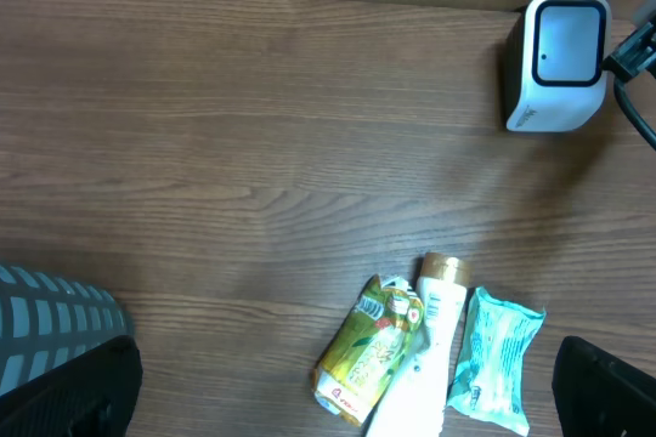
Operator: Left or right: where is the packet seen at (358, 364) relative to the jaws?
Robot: Right.
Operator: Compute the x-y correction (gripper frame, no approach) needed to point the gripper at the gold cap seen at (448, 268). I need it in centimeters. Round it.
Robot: Right: 10 centimeters, down: 13 centimeters.
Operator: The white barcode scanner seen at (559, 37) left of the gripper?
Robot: No.
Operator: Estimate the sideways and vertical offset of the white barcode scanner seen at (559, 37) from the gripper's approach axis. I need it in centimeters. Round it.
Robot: Right: 22 centimeters, up: 6 centimeters.
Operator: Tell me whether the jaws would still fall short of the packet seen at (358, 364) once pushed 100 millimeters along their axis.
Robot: Yes.
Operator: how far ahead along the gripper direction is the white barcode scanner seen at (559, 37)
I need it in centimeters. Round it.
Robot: 37 centimeters.
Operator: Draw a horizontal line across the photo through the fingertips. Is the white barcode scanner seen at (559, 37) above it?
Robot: Yes.
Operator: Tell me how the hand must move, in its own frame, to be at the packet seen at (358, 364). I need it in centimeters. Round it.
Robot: Right: 2 centimeters, down: 20 centimeters, forward: 19 centimeters.
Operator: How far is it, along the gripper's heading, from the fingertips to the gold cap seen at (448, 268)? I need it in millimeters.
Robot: 246 millimeters.
